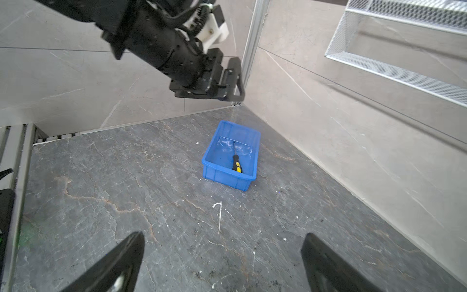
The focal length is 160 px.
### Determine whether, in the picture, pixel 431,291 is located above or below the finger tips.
below

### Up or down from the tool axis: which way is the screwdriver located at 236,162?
down

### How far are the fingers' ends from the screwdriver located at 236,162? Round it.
around 0.38 m

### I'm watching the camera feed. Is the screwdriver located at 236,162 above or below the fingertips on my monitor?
above

